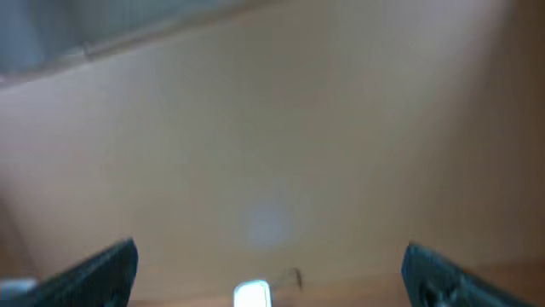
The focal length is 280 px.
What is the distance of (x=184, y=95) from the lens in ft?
2.05

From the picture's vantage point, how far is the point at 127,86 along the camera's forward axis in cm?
62.5

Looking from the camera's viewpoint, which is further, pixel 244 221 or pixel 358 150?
pixel 244 221

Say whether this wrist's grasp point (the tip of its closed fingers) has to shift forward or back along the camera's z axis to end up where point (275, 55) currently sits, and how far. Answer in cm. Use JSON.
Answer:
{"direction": "forward", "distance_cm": 48.1}

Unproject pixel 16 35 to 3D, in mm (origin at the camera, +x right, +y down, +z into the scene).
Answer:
(-828, -383, 897)

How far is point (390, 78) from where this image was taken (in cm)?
57.5

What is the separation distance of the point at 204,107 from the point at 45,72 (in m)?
0.39

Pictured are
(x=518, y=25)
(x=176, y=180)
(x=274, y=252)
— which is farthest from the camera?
(x=274, y=252)

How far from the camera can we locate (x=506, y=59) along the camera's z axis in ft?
1.78

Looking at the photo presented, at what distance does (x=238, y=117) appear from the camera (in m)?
0.64

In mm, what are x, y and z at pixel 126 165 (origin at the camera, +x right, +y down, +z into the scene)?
(-369, 32, 708)

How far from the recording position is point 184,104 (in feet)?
2.08

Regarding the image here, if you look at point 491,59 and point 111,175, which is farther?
point 111,175

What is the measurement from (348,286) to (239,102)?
21.20 inches

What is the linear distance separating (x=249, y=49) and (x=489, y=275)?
0.74 meters

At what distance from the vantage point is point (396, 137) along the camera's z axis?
2.037 feet

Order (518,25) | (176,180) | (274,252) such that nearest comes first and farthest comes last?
(518,25), (176,180), (274,252)

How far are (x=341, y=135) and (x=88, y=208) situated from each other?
71.1cm

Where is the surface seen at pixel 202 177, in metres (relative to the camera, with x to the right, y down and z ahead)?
(-0.173, 0.064, 0.707)

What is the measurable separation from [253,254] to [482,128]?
2.102ft

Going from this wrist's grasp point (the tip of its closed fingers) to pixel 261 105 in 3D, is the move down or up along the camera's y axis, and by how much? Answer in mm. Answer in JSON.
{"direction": "up", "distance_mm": 141}

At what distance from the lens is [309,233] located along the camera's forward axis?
0.74 m

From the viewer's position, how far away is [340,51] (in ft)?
1.84

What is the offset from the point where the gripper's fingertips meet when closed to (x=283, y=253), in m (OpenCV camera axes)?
(0.037, 0.246, 0.672)

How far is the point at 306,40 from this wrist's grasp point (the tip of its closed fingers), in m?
0.54

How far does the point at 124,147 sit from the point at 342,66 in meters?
0.55
